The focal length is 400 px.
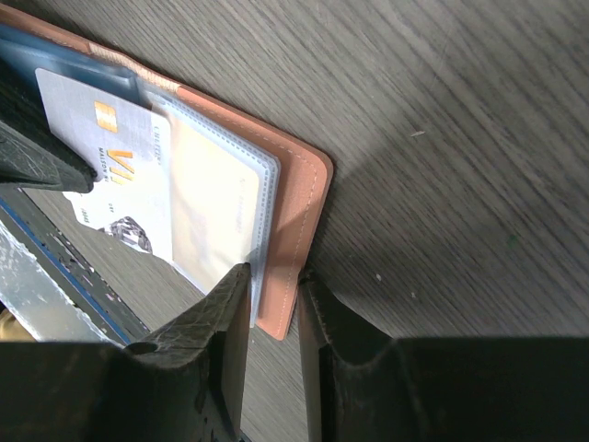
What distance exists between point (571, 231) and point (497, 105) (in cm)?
3.2

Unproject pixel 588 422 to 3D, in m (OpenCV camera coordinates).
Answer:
(0.022, 0.015, 0.031)

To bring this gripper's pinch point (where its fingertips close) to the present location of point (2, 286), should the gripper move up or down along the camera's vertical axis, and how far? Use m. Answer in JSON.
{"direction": "down", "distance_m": 0.083}

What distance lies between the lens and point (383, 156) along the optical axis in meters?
0.103

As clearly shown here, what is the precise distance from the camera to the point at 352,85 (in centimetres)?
9.7

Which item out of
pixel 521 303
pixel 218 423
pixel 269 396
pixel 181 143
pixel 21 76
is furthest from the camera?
pixel 269 396

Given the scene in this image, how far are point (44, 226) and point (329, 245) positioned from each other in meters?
0.275

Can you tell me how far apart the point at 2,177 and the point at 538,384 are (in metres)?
0.197

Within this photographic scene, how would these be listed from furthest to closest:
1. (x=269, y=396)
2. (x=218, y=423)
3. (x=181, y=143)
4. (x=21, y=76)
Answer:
(x=269, y=396)
(x=21, y=76)
(x=181, y=143)
(x=218, y=423)

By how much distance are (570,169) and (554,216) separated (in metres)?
0.011

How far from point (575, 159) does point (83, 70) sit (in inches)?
5.77

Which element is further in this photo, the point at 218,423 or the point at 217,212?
the point at 217,212

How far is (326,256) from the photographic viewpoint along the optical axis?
0.137 m

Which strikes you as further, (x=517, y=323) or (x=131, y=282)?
(x=131, y=282)

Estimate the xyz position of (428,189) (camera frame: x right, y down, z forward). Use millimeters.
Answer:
(34, -8, 101)

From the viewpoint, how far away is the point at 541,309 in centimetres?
10.2

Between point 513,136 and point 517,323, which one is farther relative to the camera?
point 517,323

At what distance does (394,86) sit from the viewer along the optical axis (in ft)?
0.301

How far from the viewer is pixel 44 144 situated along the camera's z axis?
150 mm

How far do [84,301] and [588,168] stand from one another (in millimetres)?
373

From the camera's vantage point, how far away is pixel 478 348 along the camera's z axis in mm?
34

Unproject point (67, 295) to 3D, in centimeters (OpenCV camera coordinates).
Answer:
(-21.5, 7.0, 36.7)

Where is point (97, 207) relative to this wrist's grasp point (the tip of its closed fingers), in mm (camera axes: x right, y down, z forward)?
(-84, -26, 33)

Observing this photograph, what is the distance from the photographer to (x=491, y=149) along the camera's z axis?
0.087m

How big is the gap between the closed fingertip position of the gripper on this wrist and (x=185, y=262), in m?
0.048

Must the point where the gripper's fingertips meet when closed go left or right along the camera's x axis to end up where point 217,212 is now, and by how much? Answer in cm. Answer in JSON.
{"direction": "left", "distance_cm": 1.9}

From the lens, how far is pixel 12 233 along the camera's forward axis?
1.191 ft
